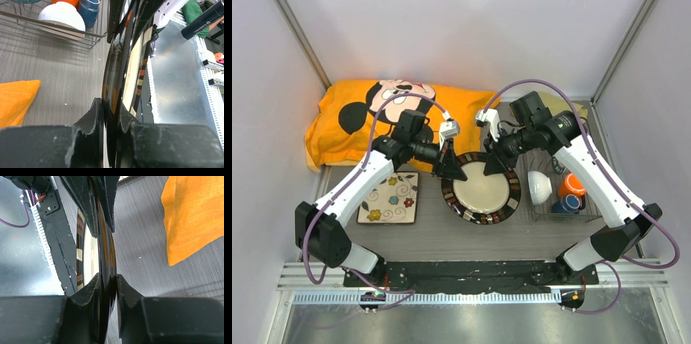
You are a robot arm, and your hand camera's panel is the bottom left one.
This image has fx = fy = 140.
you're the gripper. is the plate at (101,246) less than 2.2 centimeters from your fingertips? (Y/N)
N

